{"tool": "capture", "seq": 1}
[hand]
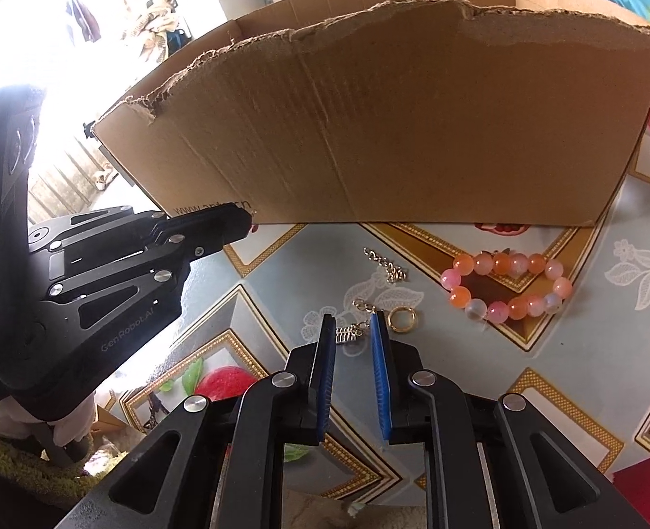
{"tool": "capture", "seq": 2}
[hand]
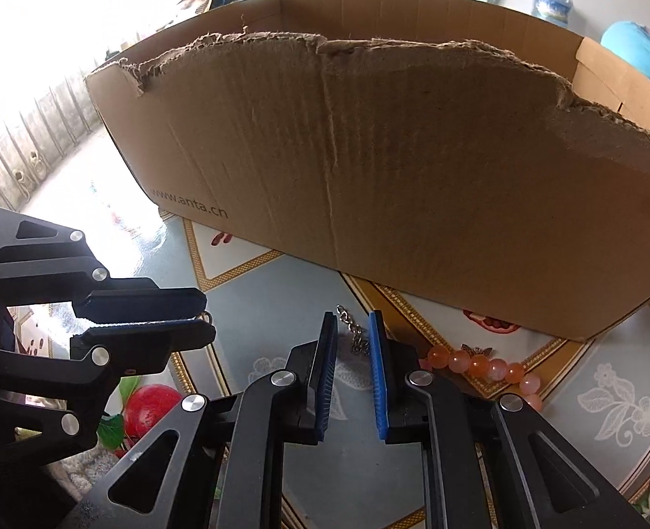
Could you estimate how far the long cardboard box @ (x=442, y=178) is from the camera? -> 0.066m
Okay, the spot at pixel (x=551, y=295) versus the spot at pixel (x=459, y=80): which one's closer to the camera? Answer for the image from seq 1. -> the spot at pixel (x=459, y=80)
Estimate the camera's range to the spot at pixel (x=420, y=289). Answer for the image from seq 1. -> 0.127m
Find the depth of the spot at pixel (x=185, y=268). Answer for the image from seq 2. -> 0.156m
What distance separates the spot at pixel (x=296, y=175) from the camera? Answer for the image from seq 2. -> 0.093m
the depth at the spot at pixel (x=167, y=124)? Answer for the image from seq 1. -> 0.114m
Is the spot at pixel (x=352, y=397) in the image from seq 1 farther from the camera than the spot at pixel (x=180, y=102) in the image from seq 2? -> yes
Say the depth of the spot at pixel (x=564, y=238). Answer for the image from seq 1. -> 0.110m
